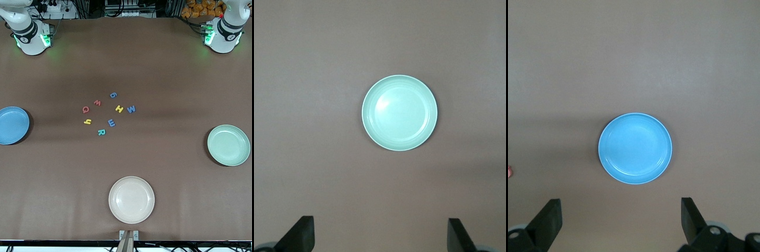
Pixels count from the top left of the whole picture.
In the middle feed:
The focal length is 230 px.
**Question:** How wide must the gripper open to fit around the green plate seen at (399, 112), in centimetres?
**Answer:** The real-world width of the green plate seen at (399, 112) is close to 20.2 centimetres.

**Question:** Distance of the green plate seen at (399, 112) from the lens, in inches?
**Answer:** The green plate seen at (399, 112) sits 24.5 inches from the camera.

